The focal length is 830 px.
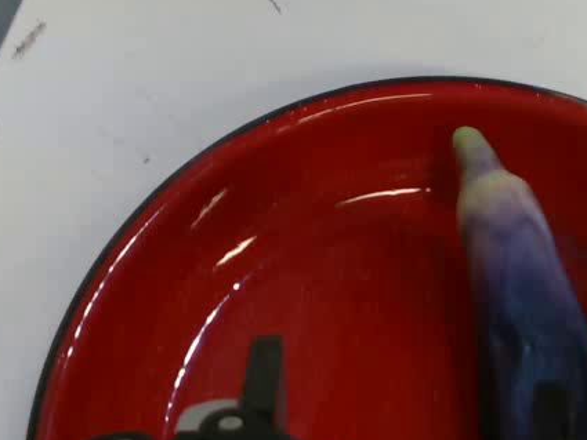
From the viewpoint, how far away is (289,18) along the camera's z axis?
33.4 cm

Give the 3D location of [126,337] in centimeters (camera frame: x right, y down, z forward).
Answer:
(-5.3, 3.7, 26.6)

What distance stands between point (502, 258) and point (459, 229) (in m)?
0.023

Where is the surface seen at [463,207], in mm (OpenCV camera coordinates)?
(55, -4, 267)

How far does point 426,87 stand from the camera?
0.282 metres

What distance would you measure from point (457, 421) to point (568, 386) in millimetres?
43

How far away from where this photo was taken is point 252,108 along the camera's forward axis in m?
0.319

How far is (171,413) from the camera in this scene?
0.272 metres

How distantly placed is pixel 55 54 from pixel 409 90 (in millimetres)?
143

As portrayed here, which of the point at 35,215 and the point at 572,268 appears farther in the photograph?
the point at 35,215

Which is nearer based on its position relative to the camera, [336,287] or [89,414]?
[89,414]

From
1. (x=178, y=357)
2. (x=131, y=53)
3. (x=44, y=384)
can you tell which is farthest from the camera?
(x=131, y=53)

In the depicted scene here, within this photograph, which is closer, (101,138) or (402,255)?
(402,255)

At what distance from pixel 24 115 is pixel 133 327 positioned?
0.343 ft

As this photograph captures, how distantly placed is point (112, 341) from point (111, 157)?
0.081 m

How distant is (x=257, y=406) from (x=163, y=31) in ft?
0.741

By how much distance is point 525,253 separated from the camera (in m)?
0.253

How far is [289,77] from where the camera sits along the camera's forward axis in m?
0.323

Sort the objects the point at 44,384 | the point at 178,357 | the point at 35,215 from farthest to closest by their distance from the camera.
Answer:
the point at 35,215, the point at 178,357, the point at 44,384

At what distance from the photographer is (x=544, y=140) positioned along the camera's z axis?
11.04 inches

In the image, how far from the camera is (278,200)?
29.0 cm

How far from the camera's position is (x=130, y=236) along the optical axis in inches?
10.25

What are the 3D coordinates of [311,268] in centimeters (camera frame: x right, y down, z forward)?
(0.6, 1.7, 29.0)
